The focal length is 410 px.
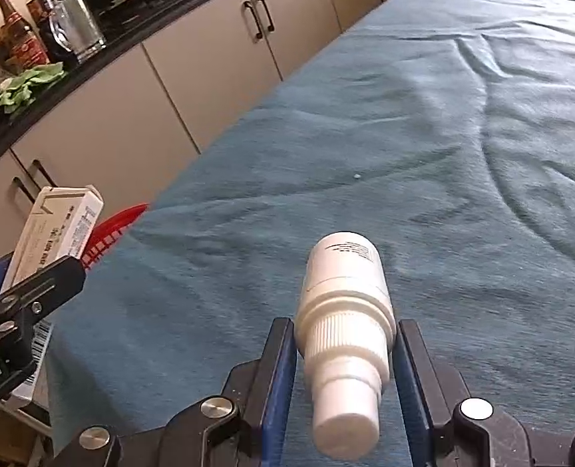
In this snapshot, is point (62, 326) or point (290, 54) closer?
point (62, 326)

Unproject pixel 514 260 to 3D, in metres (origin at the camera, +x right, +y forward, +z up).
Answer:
(0.109, 0.175, -0.014)

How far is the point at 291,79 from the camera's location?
39.7cm

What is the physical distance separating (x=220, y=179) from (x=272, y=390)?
235 mm

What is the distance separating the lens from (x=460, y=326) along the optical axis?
164 millimetres

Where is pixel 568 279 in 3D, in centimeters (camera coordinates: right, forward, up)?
(12.9, 15.6, -2.2)

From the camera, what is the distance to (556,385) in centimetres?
12.8

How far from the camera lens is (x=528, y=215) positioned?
7.46 inches

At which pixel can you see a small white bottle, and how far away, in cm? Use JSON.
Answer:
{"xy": [346, 297], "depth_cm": 11.2}

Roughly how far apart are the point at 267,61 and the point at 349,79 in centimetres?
91.5

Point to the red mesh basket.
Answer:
(112,231)

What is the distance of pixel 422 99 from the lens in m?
0.297

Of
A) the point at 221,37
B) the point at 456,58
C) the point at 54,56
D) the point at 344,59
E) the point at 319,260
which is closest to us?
the point at 319,260

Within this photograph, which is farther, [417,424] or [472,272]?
[472,272]

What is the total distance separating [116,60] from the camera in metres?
0.819

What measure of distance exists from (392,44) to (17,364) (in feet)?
1.387

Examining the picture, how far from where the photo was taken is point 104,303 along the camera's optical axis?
0.847 feet

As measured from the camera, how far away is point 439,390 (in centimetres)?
8.2

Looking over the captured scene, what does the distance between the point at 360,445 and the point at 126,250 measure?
0.820 ft
